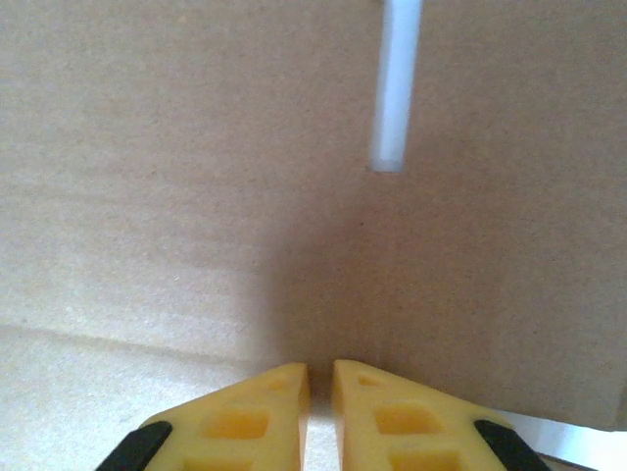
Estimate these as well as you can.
Query: Checking: how far is the point at column 374, row 181 from my camera right now in mm?
Result: 82 mm
Query: Could you work out the distance between the point at column 339, row 223 and the point at column 62, row 113 in mm?
Result: 69 mm
Query: Tell me the distance between the point at column 212, row 234 and the point at column 303, row 186. Use mm.
Result: 24 mm
Query: Not the pixel distance, the real one: how far is the point at column 241, row 332 from the point at column 374, row 181 in mm?
Result: 48 mm
Query: What's the z-distance of the point at column 339, row 223 from the camera in mm?
Result: 86 mm
Query: the point at column 459, row 23 vs the point at column 241, row 332, which is further away
Result: The point at column 241, row 332
Query: What's the range from the camera to the point at column 62, row 113 in mm?
Result: 89 mm
